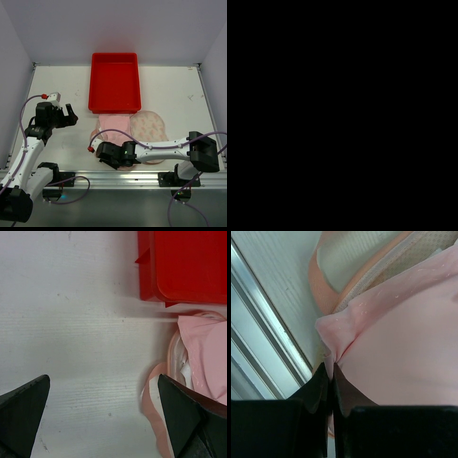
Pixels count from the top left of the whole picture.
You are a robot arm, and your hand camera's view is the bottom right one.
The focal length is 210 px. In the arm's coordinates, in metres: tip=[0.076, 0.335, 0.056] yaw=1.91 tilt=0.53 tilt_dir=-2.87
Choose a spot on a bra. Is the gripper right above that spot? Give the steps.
Bra: pixel (410, 339)
Going straight down, the gripper lands at: (328, 347)
Error right in the picture ~ 0.072 m
Error up in the picture ~ 0.004 m
Picture right, in the arm's axes = (cos(yaw), sin(yaw)) = (cos(1.91), sin(1.91)) = (-0.333, 0.943)
Picture up, in the arm's axes = (-sin(yaw), cos(yaw)) = (-0.943, -0.333)
Move = error right * picture right + error up * picture up = 0.072 * (-0.333, 0.943) + 0.004 * (-0.943, -0.333) = (-0.028, 0.067) m
Goal = tip + move = (0.076, 0.335) + (-0.028, 0.067) = (0.048, 0.402) m
Distance to move = sqrt((-0.028)**2 + 0.067**2) = 0.073 m
Lined up (within 0.02 m)? 0.073 >= 0.02, so no
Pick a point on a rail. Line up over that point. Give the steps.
Rail: pixel (238, 312)
Going straight down, the gripper lands at: (328, 347)
Error right in the picture ~ -0.078 m
Error up in the picture ~ 0.025 m
Picture right, in the arm's axes = (cos(yaw), sin(yaw)) = (cos(1.91), sin(1.91)) = (-0.333, 0.943)
Picture up, in the arm's axes = (-sin(yaw), cos(yaw)) = (-0.943, -0.333)
Move = error right * picture right + error up * picture up = -0.078 * (-0.333, 0.943) + 0.025 * (-0.943, -0.333) = (0.002, -0.082) m
Goal = tip + move = (0.076, 0.335) + (0.002, -0.082) = (0.078, 0.253) m
Distance to move = sqrt(0.002**2 + (-0.082)**2) = 0.082 m
Already lined up (within 0.02 m)? 0.082 >= 0.02, so no
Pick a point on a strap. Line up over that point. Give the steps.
Strap: pixel (314, 270)
Going straight down, the gripper lands at: (328, 347)
Error right in the picture ~ -0.012 m
Error up in the picture ~ 0.060 m
Picture right, in the arm's axes = (cos(yaw), sin(yaw)) = (cos(1.91), sin(1.91)) = (-0.333, 0.943)
Picture up, in the arm's axes = (-sin(yaw), cos(yaw)) = (-0.943, -0.333)
Move = error right * picture right + error up * picture up = -0.012 * (-0.333, 0.943) + 0.060 * (-0.943, -0.333) = (-0.053, -0.031) m
Goal = tip + move = (0.076, 0.335) + (-0.053, -0.031) = (0.023, 0.304) m
Distance to move = sqrt((-0.053)**2 + (-0.031)**2) = 0.061 m
Already lined up (within 0.02 m)? 0.061 >= 0.02, so no
